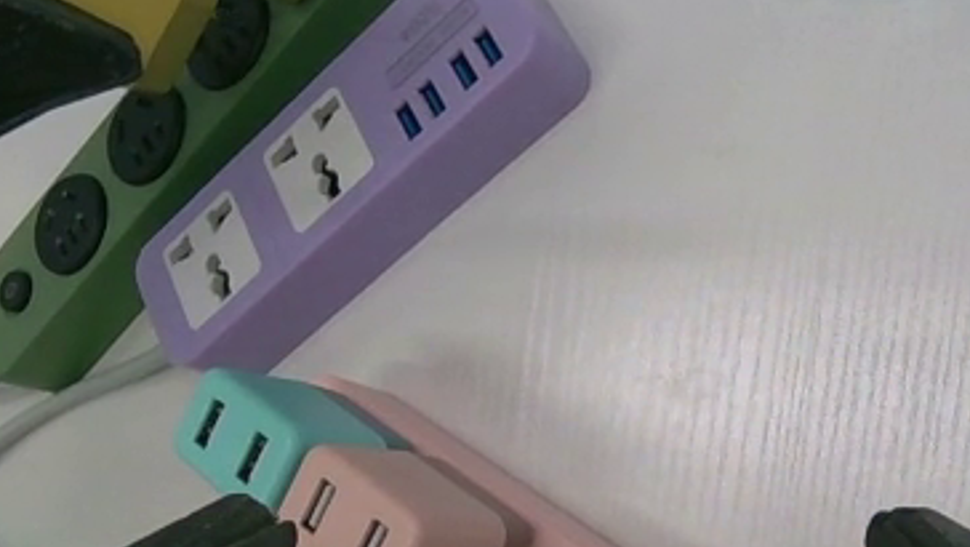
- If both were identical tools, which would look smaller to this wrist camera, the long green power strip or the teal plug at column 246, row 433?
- the long green power strip
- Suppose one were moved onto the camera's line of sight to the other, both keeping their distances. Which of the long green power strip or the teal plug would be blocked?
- the long green power strip
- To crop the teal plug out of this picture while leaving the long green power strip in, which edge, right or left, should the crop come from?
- right
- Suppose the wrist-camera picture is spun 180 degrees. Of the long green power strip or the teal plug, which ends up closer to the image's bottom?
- the long green power strip
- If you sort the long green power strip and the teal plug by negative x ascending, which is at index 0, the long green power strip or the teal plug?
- the teal plug
